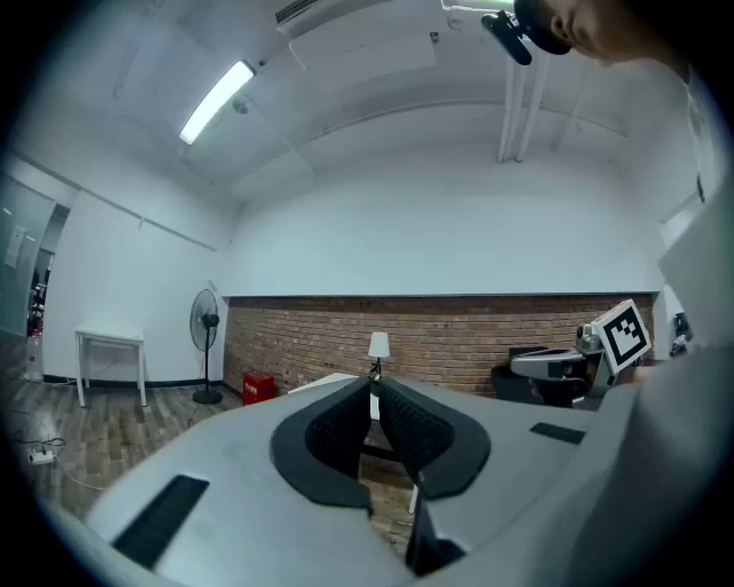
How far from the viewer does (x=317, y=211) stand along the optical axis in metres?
1.804

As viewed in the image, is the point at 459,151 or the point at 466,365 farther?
the point at 459,151

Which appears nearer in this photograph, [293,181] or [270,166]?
[270,166]

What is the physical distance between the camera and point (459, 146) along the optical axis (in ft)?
4.609

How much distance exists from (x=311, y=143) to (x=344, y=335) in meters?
2.160

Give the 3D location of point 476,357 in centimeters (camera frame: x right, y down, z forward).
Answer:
(79.8, 47.9, 114.1)

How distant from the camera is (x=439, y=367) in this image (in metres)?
1.214

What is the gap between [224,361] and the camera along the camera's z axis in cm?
207.9

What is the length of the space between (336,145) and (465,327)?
7.504ft

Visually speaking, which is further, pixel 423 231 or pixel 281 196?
pixel 281 196

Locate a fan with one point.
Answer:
[203,315]

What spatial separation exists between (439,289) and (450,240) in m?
0.412

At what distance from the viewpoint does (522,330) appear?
1057 millimetres

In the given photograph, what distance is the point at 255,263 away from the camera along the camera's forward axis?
200.2 cm

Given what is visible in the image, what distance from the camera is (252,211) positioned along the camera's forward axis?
2.347m

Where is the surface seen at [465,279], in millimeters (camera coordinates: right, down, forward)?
(692, -104, 1169)

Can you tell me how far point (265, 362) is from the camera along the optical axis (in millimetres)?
1778

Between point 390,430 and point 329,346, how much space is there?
1570 mm
